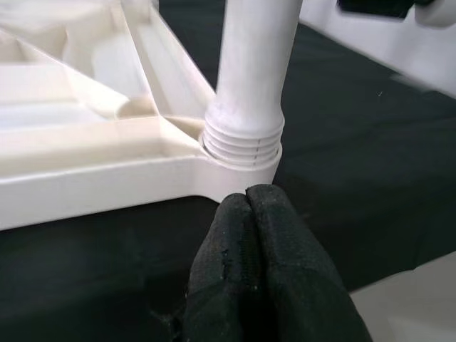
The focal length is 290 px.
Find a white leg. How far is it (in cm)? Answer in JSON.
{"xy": [244, 117], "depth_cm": 17.8}
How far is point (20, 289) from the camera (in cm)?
16.7
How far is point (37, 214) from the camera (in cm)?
18.9
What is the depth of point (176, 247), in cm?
19.8
